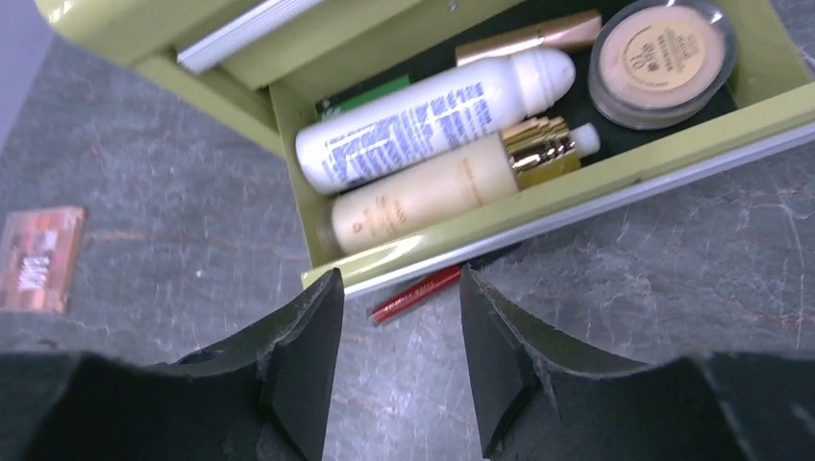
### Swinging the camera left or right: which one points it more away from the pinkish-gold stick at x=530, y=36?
Left

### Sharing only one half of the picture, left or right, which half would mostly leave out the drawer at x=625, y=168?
Left

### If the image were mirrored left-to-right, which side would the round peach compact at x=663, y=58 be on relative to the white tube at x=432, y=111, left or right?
Left

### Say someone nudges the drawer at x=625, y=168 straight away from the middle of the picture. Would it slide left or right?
Right

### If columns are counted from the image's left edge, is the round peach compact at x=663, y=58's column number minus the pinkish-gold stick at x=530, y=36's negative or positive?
Positive

